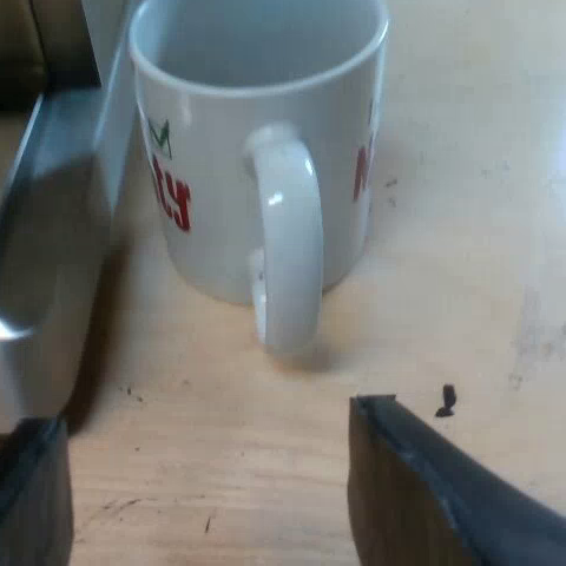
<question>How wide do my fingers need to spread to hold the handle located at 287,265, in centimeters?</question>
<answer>1.6cm</answer>
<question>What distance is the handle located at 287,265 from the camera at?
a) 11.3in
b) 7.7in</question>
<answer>b)</answer>
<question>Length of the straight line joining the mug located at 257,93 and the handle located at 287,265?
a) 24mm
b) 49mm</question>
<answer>b)</answer>
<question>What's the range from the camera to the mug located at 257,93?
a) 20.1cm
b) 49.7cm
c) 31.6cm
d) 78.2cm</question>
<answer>a)</answer>
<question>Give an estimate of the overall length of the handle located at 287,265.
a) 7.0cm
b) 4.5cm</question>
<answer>a)</answer>
